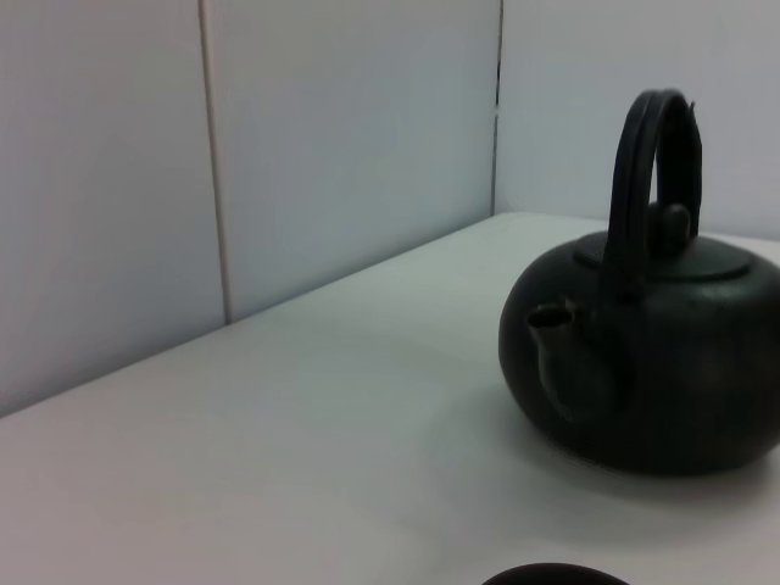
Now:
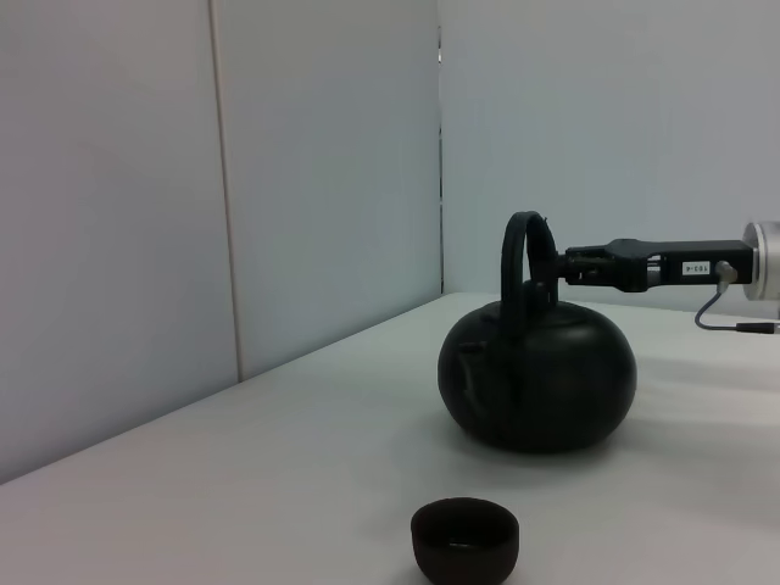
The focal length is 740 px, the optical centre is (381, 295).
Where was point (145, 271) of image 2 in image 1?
[79, 170]
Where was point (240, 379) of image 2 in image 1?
[226, 320]
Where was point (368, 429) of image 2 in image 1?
[393, 411]
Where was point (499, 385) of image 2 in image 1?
[604, 372]
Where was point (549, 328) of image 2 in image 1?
[688, 282]
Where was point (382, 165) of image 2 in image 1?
[424, 42]
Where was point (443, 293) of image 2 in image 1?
[493, 213]
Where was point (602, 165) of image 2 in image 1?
[715, 50]
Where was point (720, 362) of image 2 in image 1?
out of view
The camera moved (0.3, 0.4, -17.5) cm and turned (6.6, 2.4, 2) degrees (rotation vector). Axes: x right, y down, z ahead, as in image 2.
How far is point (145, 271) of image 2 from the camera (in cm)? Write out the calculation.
Match in image 1: (79, 170)
Lens distortion: small
Corrected for the turn = (79, 170) rotated by (-6.6, -2.4, -2) degrees = (43, 266)
Parallax in x = 43 - 145 = -102 px
Pixels from centre = 43 - 381 = -338 px
Depth = (focal length × move right - pixels from centre × move ahead) / parallax = (740 × 0.3 - (-338) × (-17.5)) / (-102) = (222 - 5915) / (-102) = -5693 / (-102) = 55.8 cm
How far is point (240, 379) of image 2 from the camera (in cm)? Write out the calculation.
Match in image 1: (226, 320)
Lens distortion: small
Corrected for the turn = (226, 320) rotated by (-6.6, -2.4, -2) degrees = (194, 413)
Parallax in x = 194 - 240 = -46 px
Pixels from centre = 194 - 381 = -187 px
Depth = (focal length × move right - pixels from centre × move ahead) / parallax = (740 × 0.3 - (-187) × (-17.5)) / (-46) = (222 - 3272.5) / (-46) = -3050.5 / (-46) = 66.3 cm
